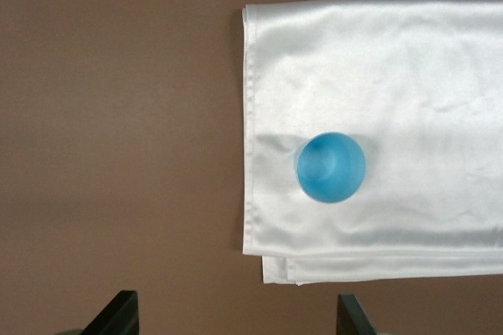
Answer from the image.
Does dragging the cloth at pixel [428, 80] leftward take it away from the middle of the image?
(A) no
(B) yes

(A) no

To push the blue cup off the nearer of the photo's left and right edges, which side of it do I poke, left or right?
(A) left
(B) right

(A) left

Seen from the wrist camera, if the blue cup were carried over to a box held by the gripper, which way would the blue cup move, left or right?
(A) left
(B) right

(A) left

Where would you grab the cloth at pixel [428, 80], its left or right side, to pull it out toward the nearest side edge of the image?
(A) right
(B) left

(A) right

